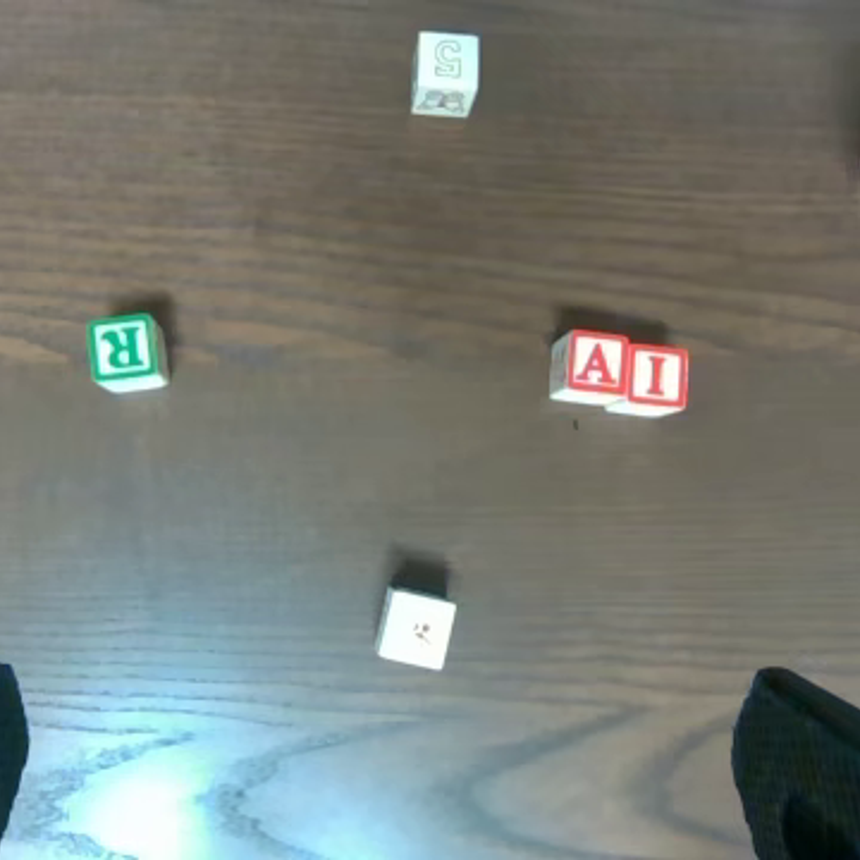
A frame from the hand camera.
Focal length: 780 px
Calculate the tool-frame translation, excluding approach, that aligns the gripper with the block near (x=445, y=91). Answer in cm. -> 3.6 cm right, 5.4 cm up
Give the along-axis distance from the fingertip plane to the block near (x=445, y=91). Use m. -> about 0.352 m
